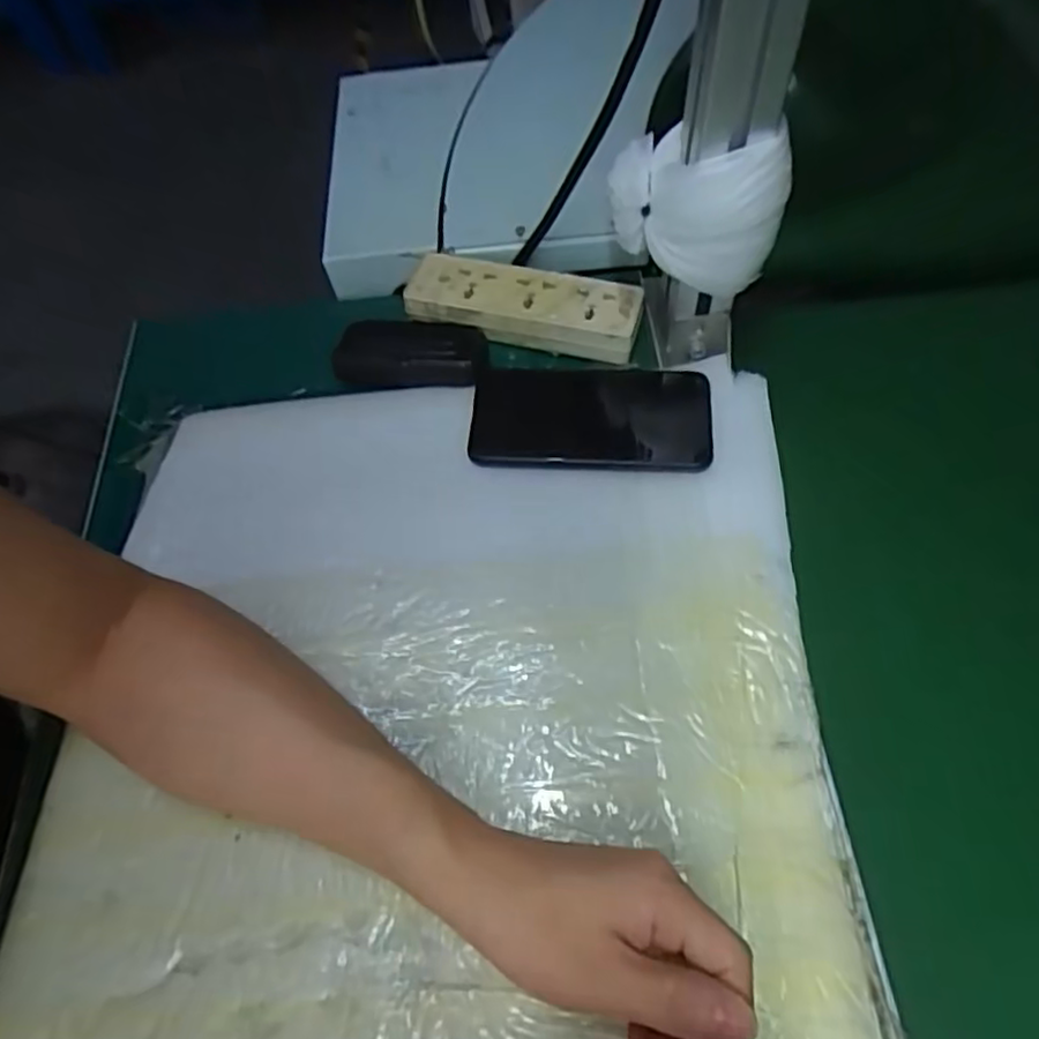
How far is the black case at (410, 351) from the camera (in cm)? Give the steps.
Edge pixels: (332, 355), (488, 355)
True size ≈ 11.2 cm
Apparent size = 488 − 332 = 156 px
Focal length ≈ 730 px
Distance = focal length × true size / apparent size = 730 × 11.2 / 156 = 52.4 cm
